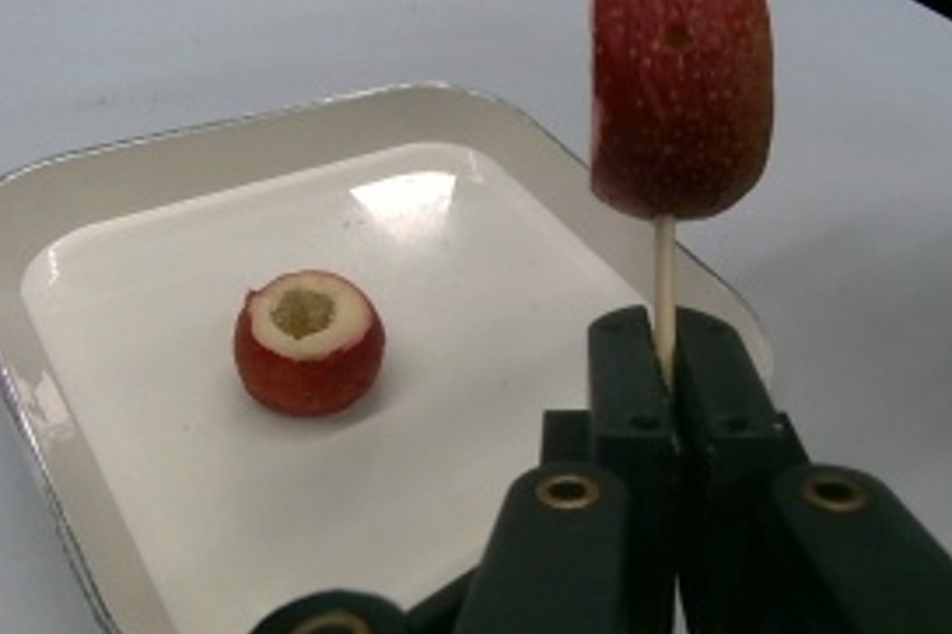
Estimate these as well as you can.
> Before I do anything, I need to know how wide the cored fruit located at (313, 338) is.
2.9 centimetres
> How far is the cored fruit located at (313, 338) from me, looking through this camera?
15.7 centimetres
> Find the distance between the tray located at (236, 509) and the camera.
14.9 centimetres
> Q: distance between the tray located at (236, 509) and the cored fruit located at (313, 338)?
3.7 centimetres
